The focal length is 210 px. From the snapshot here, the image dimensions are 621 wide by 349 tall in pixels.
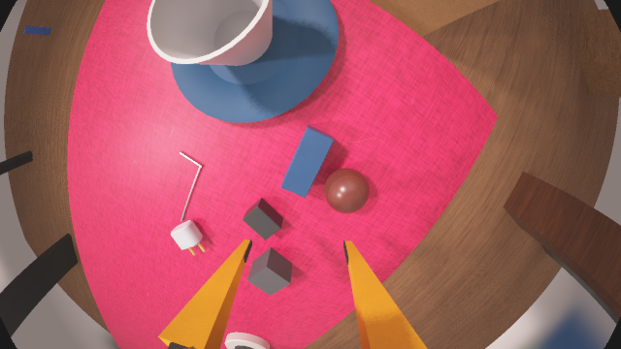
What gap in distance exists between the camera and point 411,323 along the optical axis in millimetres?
1255

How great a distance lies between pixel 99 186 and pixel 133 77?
0.609 ft

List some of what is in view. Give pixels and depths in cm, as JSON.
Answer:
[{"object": "plate", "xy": [272, 72], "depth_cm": 17.7}, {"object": "cube", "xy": [271, 271], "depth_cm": 21.0}, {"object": "cup", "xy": [211, 30], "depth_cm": 15.0}, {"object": "ball", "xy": [346, 190], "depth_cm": 17.5}, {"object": "charger", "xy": [187, 236], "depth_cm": 21.1}, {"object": "hex key", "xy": [193, 183], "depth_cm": 21.2}]

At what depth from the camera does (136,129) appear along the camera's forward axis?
0.19m

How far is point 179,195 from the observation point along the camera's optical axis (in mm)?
219

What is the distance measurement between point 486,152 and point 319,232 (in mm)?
1097

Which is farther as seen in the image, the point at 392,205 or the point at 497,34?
the point at 497,34

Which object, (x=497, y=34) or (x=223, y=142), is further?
(x=497, y=34)

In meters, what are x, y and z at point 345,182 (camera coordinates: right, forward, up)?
(0.030, 0.176, -0.007)

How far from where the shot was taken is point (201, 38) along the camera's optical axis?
0.14m

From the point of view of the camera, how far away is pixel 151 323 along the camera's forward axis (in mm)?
330

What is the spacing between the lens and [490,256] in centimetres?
107.1

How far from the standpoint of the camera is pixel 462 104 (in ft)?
0.62

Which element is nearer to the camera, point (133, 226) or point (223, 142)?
point (223, 142)

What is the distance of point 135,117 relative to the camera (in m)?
0.19

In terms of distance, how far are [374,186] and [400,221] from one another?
0.197 feet

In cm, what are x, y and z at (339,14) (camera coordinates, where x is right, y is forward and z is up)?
(2.8, 16.3, 15.4)

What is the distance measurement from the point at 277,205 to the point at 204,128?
113mm
